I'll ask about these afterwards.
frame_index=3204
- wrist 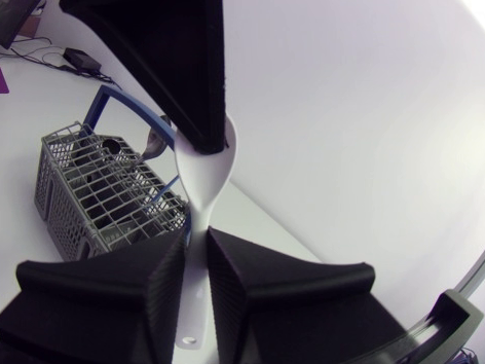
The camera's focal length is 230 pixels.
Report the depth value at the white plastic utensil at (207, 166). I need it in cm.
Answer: approx. 10.1 centimetres
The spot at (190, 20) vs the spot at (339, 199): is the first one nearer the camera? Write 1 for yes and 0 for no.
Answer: 1
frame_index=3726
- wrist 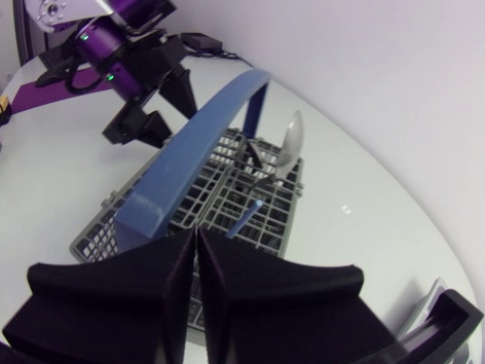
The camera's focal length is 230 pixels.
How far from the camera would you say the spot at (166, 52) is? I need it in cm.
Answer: approx. 19.3 centimetres
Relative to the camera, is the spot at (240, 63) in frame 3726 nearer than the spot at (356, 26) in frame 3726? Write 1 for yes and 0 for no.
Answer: 0
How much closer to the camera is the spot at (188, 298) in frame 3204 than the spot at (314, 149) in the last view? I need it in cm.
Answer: 42.7 centimetres
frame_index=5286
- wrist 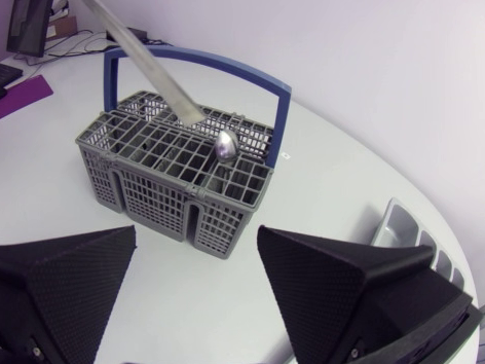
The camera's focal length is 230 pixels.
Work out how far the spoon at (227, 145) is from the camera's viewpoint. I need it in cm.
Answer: approx. 23.3 centimetres
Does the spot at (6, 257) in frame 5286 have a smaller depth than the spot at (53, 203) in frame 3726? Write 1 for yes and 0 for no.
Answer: 1
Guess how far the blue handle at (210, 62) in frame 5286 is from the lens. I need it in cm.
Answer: approx. 18.9 centimetres
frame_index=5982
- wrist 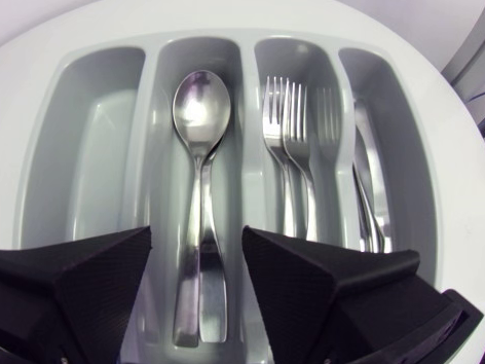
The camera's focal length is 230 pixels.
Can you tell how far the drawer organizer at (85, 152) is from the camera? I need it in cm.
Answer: approx. 16.3 centimetres
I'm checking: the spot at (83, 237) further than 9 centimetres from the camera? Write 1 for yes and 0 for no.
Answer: 1
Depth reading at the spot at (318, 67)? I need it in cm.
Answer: approx. 15.3 centimetres
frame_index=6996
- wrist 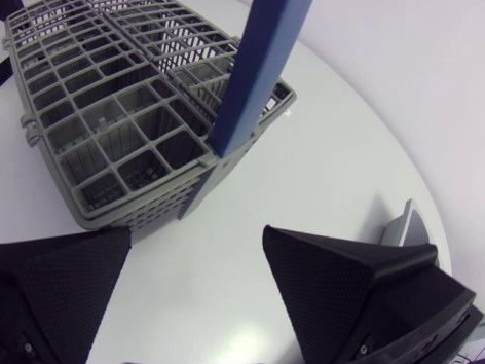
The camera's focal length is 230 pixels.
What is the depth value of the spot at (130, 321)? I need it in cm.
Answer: approx. 15.1 centimetres
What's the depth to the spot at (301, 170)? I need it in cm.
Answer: approx. 29.0 centimetres
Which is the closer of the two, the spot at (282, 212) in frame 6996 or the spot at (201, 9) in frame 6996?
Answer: the spot at (282, 212) in frame 6996
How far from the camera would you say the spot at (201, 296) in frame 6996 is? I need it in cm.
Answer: approx. 18.4 centimetres
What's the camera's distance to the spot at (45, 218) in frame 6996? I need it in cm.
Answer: approx. 15.1 centimetres
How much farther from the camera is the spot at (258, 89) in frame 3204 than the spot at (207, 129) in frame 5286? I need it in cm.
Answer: 45.9 centimetres
